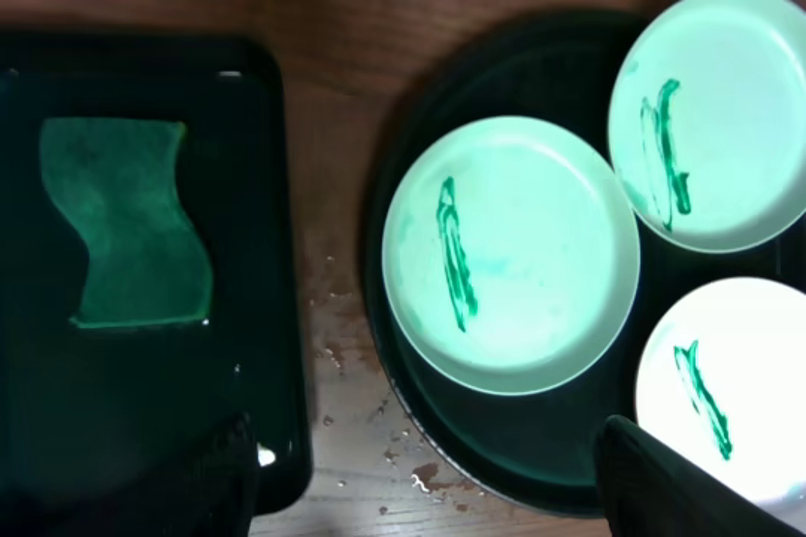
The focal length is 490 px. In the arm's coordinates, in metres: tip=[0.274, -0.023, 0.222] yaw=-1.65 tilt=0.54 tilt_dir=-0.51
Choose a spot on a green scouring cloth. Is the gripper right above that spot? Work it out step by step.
Green scouring cloth: pixel (106, 155)
Going straight down, the gripper lands at: (339, 330)
Offset right in the image ≈ -0.128 m
Offset up in the image ≈ 0.098 m
Image right, in the arm's axes = (cos(yaw), sin(yaw)) = (cos(-1.65), sin(-1.65)) = (-0.079, -0.997)
Image up, in the arm's axes = (-sin(yaw), cos(yaw)) = (0.997, -0.079)
Move = offset right × image right + offset up × image up = -0.128 × (-0.079, -0.997) + 0.098 × (0.997, -0.079) = (0.108, 0.120) m
Goal = tip + move = (0.274, -0.023) + (0.108, 0.120) = (0.382, 0.097) m
Length of the move = √(0.108² + 0.120²) = 0.161 m
Lined up (within 0.02 m)? 0.161 ≥ 0.02, so no
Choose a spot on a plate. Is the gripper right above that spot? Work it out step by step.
Plate: pixel (727, 106)
Going straight down, the gripper lands at: (339, 330)
Offset right in the image ≈ 0.286 m
Offset up in the image ≈ 0.168 m
Image right, in the arm's axes = (cos(yaw), sin(yaw)) = (cos(-1.65), sin(-1.65)) = (-0.079, -0.997)
Image up, in the arm's axes = (-sin(yaw), cos(yaw)) = (0.997, -0.079)
Move = offset right × image right + offset up × image up = 0.286 × (-0.079, -0.997) + 0.168 × (0.997, -0.079) = (0.145, -0.298) m
Goal = tip + move = (0.274, -0.023) + (0.145, -0.298) = (0.419, -0.321) m
Length of the move = √(0.145² + (-0.298)²) = 0.331 m
Lined up (within 0.02 m)? 0.331 ≥ 0.02, so no
